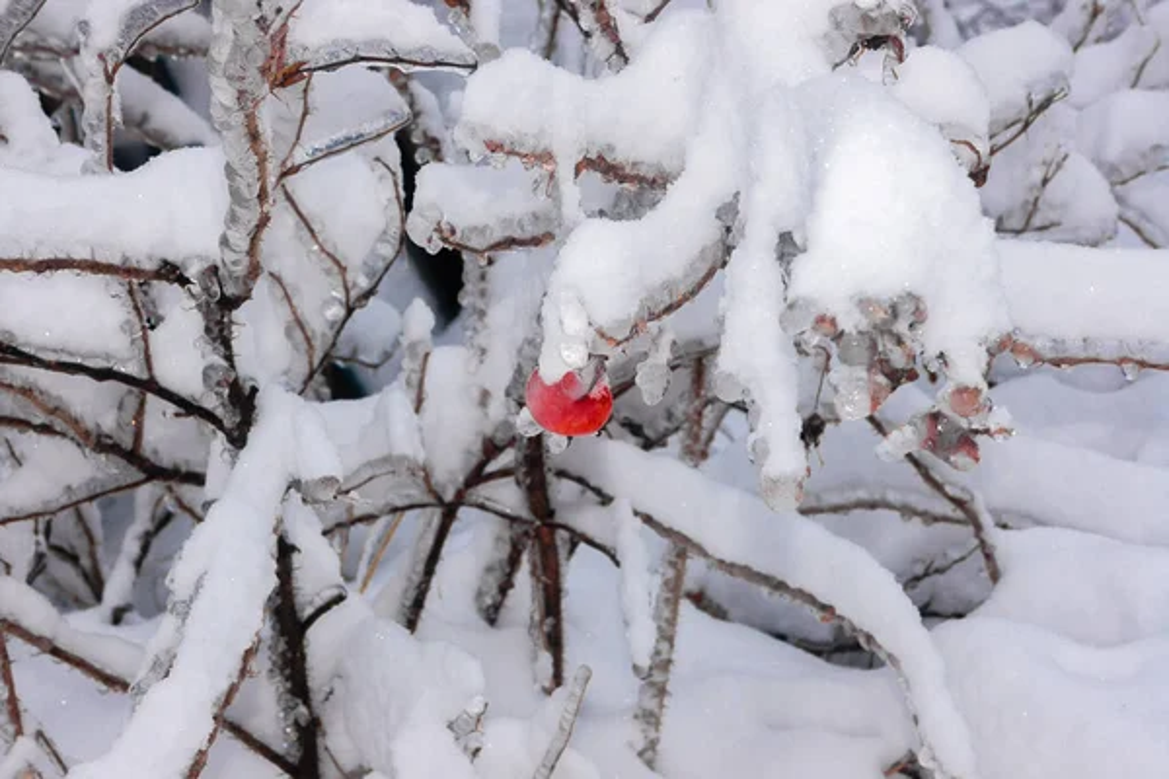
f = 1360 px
1. Does the width of the thin branch at (542, 561) exceed 2 cm? Answer yes or no.
no
